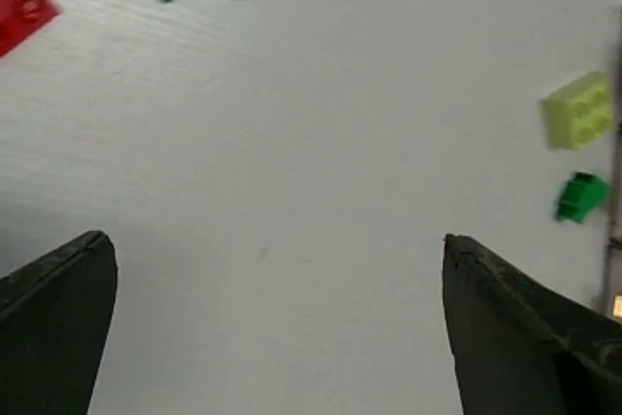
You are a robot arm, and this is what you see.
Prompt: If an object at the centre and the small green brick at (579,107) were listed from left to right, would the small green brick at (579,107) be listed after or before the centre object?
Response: after

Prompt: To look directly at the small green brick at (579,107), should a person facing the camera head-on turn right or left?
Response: left

